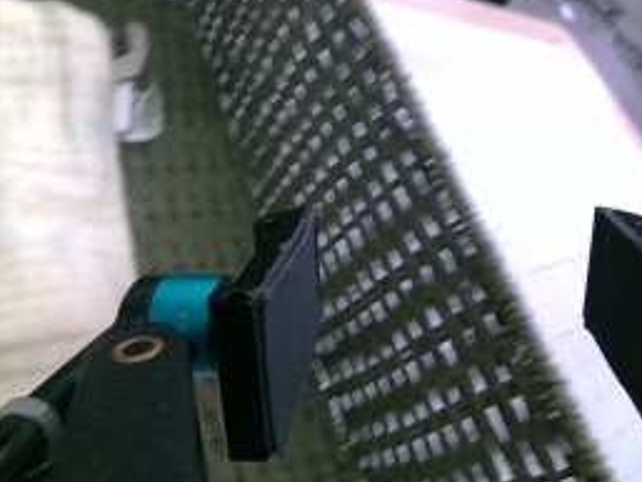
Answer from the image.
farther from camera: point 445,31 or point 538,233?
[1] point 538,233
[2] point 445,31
[2]
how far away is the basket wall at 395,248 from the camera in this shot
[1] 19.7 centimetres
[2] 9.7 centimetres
[1]
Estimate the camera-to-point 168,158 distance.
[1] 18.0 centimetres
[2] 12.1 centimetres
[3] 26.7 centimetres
[3]
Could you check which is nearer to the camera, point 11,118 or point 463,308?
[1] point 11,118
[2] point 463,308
[2]
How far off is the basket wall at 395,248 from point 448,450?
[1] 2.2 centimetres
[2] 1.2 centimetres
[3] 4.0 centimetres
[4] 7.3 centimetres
[4]
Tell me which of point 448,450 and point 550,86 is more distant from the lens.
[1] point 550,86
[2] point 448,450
[1]
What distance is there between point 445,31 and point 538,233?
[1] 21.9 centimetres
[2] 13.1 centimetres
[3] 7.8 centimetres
[1]
